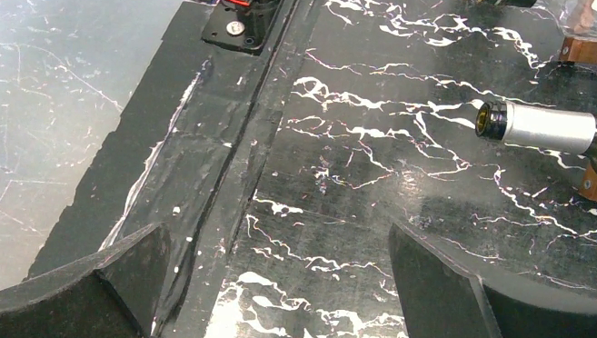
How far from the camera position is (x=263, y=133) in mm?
381

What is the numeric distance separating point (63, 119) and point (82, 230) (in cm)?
12.5

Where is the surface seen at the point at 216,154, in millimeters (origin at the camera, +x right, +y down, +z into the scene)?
(-77, -13, 368)

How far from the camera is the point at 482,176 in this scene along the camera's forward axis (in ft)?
1.162

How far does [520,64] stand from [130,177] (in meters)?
0.404

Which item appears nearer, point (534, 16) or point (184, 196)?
point (184, 196)

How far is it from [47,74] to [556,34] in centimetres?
54.8

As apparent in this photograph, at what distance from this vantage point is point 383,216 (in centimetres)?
33.6

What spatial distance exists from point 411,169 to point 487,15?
8.79 inches

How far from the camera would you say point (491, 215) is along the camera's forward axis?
337 millimetres

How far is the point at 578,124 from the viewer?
0.889 ft

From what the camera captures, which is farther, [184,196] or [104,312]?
[184,196]

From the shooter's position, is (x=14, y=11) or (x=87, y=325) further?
(x=14, y=11)

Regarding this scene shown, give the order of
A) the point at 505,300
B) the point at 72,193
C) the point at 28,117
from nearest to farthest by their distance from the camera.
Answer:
the point at 505,300, the point at 72,193, the point at 28,117

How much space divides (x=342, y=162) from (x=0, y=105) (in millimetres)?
351

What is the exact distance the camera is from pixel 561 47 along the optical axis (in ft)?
1.360

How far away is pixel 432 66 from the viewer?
1.361 ft

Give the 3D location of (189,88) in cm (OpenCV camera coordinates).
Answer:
(-11.1, -8.2, 40.0)

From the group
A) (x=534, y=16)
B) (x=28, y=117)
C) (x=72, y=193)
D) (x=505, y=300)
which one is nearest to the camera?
(x=505, y=300)

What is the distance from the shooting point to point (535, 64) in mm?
416

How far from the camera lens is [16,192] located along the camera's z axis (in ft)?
1.129

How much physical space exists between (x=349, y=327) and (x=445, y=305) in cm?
21.4

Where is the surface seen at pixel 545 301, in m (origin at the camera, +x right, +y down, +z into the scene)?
(0.045, 0.024, 0.072)
